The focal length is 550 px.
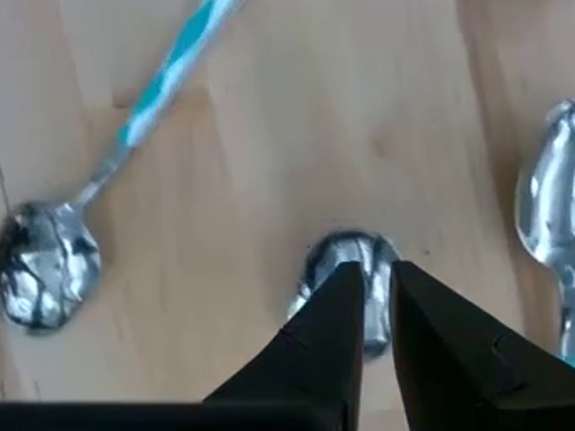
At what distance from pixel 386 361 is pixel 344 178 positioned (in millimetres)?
64

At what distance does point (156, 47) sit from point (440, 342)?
0.493ft

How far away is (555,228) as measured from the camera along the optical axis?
0.532 feet

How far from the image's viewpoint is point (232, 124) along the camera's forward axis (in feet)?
0.611

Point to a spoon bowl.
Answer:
(352, 257)

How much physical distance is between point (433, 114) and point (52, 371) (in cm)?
15.9

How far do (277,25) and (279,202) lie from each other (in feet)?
0.194

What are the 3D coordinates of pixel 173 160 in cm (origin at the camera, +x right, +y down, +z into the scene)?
(-3.8, -1.9, 18.9)

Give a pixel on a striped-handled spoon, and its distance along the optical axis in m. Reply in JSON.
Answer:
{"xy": [173, 71], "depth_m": 0.181}

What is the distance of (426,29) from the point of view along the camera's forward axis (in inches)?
6.96

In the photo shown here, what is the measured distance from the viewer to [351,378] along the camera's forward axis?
6.5 centimetres

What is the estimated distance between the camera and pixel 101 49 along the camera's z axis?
18.9 cm

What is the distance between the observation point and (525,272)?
0.589 feet

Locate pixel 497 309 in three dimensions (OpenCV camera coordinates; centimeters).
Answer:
(7.2, 3.2, 18.1)

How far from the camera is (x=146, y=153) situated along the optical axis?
19.0 centimetres

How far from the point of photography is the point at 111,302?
0.196 m

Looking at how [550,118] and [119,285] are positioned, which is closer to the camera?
[550,118]

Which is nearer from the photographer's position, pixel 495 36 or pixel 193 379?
pixel 495 36
